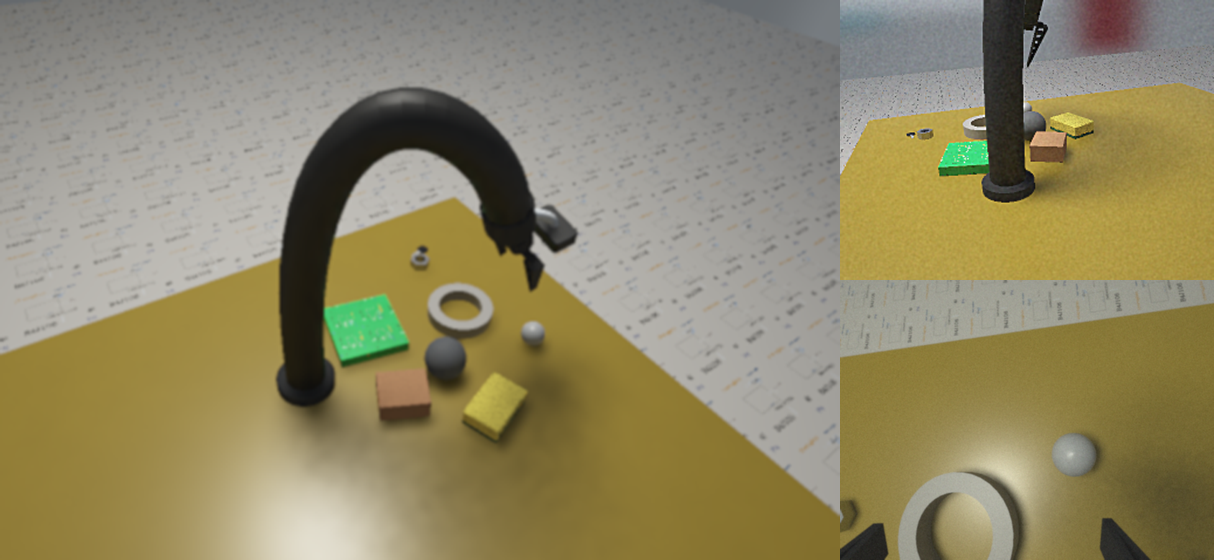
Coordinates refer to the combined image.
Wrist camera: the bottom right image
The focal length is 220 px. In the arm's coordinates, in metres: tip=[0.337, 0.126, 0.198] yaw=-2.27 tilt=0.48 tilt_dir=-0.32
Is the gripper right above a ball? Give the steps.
Ball: pixel (1074, 454)
Going straight down, the gripper lands at: (1042, 491)
Error right in the image ≈ 0.033 m
Error up in the image ≈ 0.033 m
Image right, in the arm's axes = (cos(yaw), sin(yaw)) = (cos(-2.27), sin(-2.27)) = (-0.644, -0.765)
Image up, in the arm's axes = (-sin(yaw), cos(yaw)) = (0.765, -0.644)
Move = error right · image right + error up · image up = 0.033 · (-0.644, -0.765) + 0.033 · (0.765, -0.644) = (0.004, -0.046) m
New position = tip + move = (0.337, 0.126) + (0.004, -0.046) = (0.341, 0.080) m
Distance to move = √(0.004² + (-0.046)²) = 0.046 m
Lined up (within 0.02 m)? 0.046 ≥ 0.02, so no
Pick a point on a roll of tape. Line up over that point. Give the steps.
Roll of tape: pixel (933, 495)
Going straight down, the gripper lands at: (1042, 491)
Error right in the image ≈ -0.102 m
Error up in the image ≈ -0.001 m
Image right, in the arm's axes = (cos(yaw), sin(yaw)) = (cos(-2.27), sin(-2.27)) = (-0.644, -0.765)
Image up, in the arm's axes = (-sin(yaw), cos(yaw)) = (0.765, -0.644)
Move = error right · image right + error up · image up = -0.102 · (-0.644, -0.765) + (-0.001) · (0.765, -0.644) = (0.065, 0.079) m
New position = tip + move = (0.337, 0.126) + (0.065, 0.079) = (0.402, 0.205) m
Distance to move = √(0.065² + 0.079²) = 0.102 m
Lined up already (within 0.02 m)? 0.102 ≥ 0.02, so no
